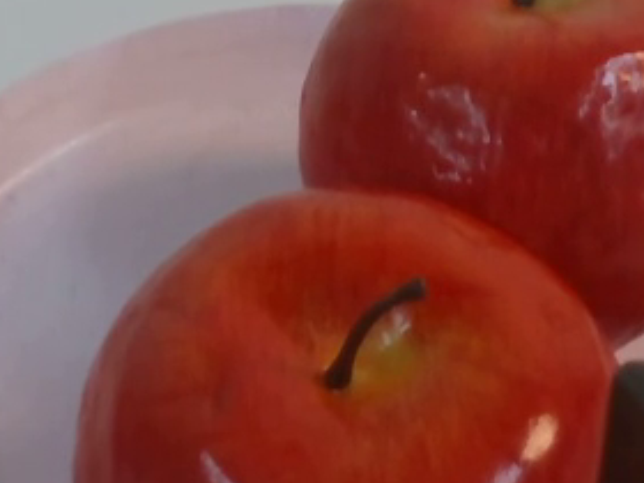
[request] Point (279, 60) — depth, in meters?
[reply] about 0.328 meters
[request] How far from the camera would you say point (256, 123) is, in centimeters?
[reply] about 32.3 centimeters
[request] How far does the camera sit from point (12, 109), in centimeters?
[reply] about 30.5 centimeters
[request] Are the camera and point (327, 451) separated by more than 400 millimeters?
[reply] no
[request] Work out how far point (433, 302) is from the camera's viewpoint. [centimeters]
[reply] about 18.6 centimeters
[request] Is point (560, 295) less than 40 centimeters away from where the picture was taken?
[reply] yes
